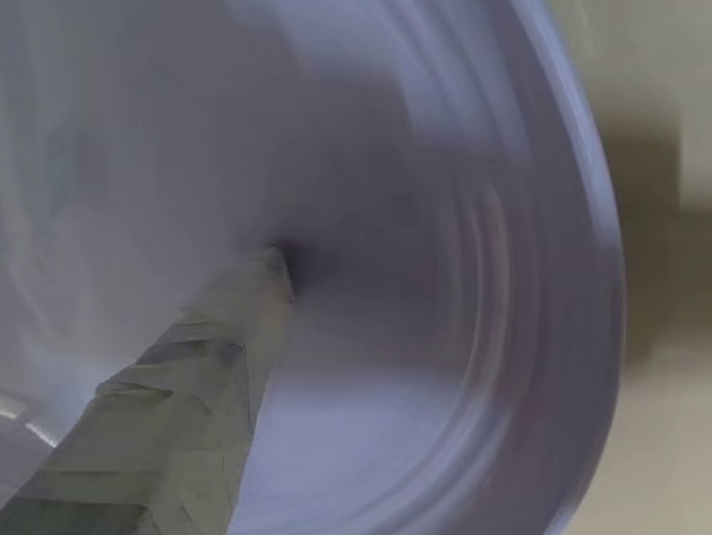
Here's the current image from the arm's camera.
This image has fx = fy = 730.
closer to camera (the surface at 180,23 vs the surface at 152,317) = The surface at 180,23
the surface at 108,345 camera distance = 193 millimetres
measured depth of the surface at 42,440 = 195 millimetres
the surface at 113,258 distance from viewpoint = 188 millimetres
the surface at 113,258–the surface at 108,345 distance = 22 millimetres
